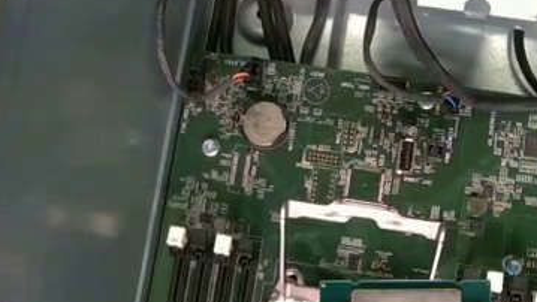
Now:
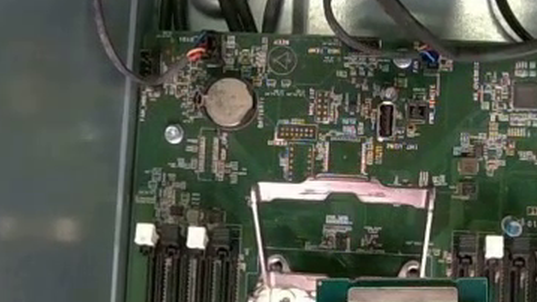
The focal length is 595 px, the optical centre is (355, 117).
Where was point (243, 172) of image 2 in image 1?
[270, 189]
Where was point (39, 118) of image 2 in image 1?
[102, 123]
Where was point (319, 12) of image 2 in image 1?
[354, 50]
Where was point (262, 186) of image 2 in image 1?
[291, 204]
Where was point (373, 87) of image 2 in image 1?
[396, 123]
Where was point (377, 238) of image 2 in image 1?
[387, 262]
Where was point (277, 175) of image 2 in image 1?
[300, 195]
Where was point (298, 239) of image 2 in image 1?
[314, 256]
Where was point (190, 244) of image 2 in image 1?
[216, 250]
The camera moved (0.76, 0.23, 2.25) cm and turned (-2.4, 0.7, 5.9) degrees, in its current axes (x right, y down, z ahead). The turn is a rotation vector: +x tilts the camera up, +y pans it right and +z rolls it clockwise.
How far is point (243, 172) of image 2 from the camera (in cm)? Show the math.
In image 1: (270, 189)
Lens distortion: small
With the camera's turn undone = (270, 189) rotated by (2.4, -0.7, -5.9) degrees = (270, 173)
Shift in x = 270 - 243 = 27 px
Pixels from centre = 270 - 355 = -85 px
Depth = (focal length * move right - pixels from centre * move ahead) / shift = (595 * 0.76 - (-85) * 2.25) / 27 = (452.2 - (-191.25)) / 27 = 643.45 / 27 = 23.8 cm
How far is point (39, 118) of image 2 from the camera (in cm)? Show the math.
In image 1: (102, 123)
Lens distortion: small
With the camera's turn undone = (102, 123) rotated by (2.4, -0.7, -5.9) degrees = (94, 125)
Shift in x = 94 - 39 = 55 px
Pixels from centre = 94 - 355 = -261 px
Depth = (focal length * move right - pixels from centre * move ahead) / shift = (595 * 0.76 - (-261) * 2.25) / 55 = (452.2 - (-587.25)) / 55 = 1039.45 / 55 = 18.9 cm
